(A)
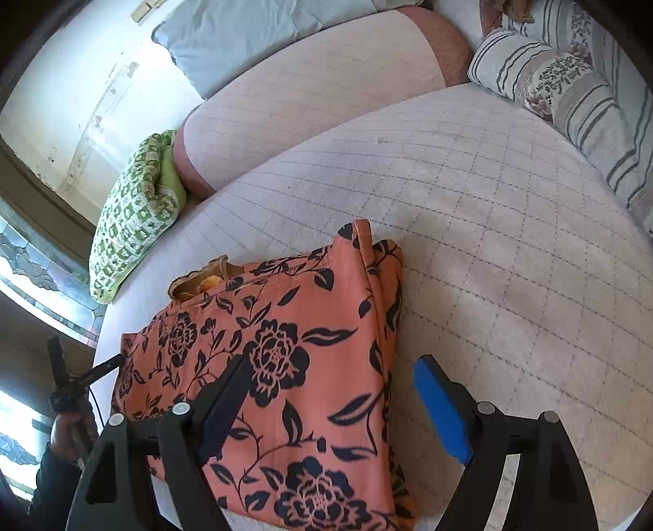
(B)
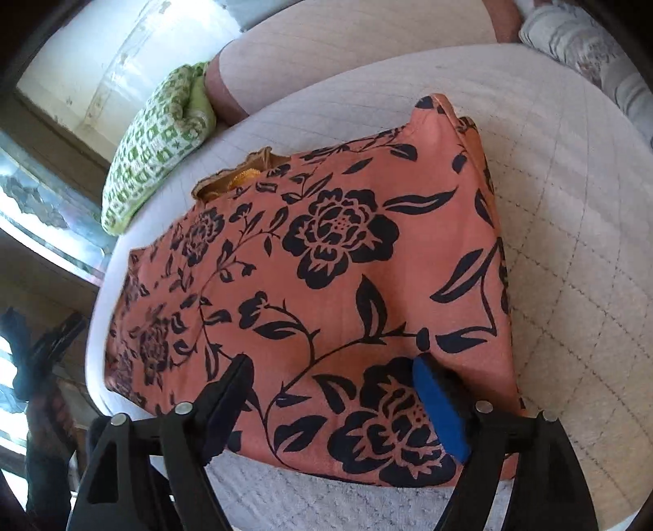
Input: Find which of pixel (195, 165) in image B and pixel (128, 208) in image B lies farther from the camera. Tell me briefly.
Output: Pixel (128, 208) in image B, I'd say.
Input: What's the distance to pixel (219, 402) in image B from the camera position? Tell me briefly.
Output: Close to 2.9 inches.
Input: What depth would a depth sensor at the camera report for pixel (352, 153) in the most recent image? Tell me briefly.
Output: Estimated at 6.8 inches.
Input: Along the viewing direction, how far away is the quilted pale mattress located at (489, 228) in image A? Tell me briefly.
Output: It's roughly 7.0 inches from the lens.
